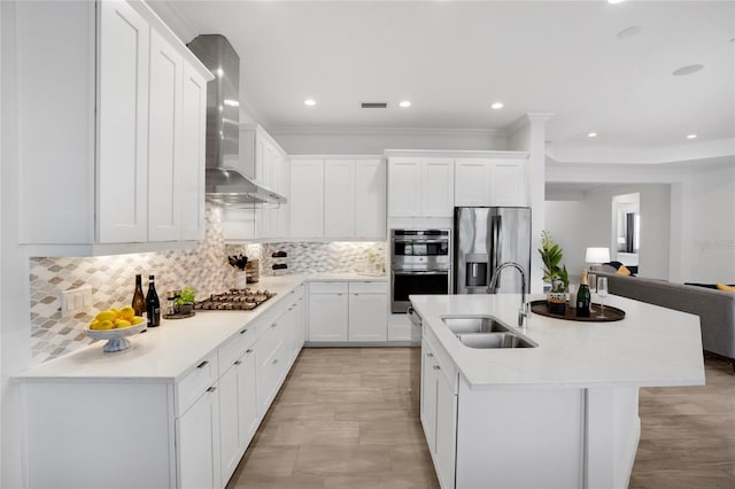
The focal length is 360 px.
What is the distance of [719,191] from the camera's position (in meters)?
6.86

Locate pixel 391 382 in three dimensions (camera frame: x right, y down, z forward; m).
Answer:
(0.23, 1.35, 3.53)

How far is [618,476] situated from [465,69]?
3.12 meters

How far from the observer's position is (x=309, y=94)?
3867 millimetres

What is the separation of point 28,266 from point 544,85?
417cm

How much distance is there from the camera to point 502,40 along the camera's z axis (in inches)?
110

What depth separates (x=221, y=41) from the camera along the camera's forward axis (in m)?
2.73

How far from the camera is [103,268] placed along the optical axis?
1.91 meters

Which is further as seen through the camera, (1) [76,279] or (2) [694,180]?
(2) [694,180]

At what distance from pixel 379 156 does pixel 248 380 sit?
3232mm

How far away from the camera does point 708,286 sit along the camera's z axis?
5027mm

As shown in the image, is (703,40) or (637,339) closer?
(637,339)

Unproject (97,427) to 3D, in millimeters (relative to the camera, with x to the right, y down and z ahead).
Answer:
(-1092, 739, 1463)

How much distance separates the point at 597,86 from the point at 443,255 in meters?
2.37

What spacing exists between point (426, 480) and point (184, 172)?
225cm

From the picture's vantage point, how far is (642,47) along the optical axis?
2900mm

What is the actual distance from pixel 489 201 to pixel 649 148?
4280mm

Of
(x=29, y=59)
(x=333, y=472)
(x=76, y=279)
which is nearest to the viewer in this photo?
(x=29, y=59)

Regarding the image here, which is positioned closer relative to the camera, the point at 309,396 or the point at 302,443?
the point at 302,443

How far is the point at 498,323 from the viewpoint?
2.24m

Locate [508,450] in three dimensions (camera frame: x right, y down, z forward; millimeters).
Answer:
(637, 934, 1642)

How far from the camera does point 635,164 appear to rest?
6.80 meters

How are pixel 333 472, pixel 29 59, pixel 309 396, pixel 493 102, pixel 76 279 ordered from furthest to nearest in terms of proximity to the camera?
pixel 493 102 → pixel 309 396 → pixel 333 472 → pixel 76 279 → pixel 29 59
